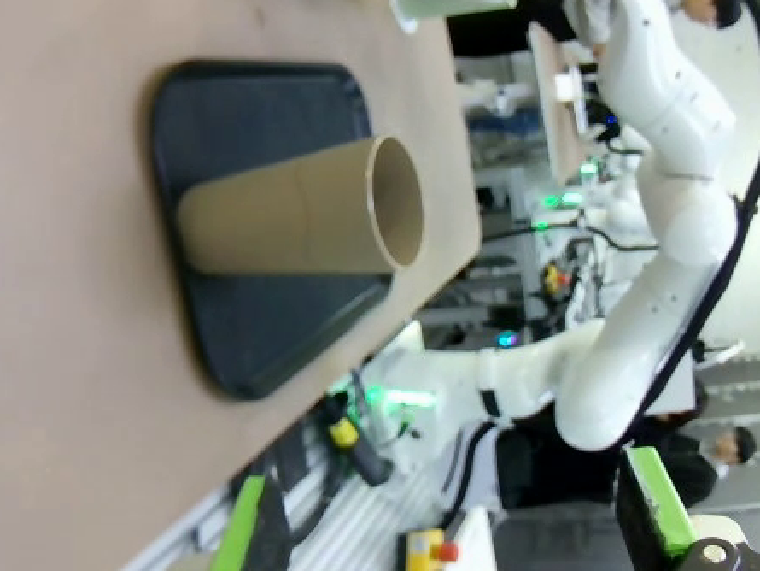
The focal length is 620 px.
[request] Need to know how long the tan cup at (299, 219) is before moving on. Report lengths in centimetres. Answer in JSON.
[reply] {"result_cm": 17.0}
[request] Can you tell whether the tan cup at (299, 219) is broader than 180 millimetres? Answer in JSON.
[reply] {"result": false}
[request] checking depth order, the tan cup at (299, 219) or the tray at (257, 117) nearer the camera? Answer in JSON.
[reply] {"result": "tan cup"}
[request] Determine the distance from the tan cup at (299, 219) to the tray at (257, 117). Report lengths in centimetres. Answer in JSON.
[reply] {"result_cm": 19.0}
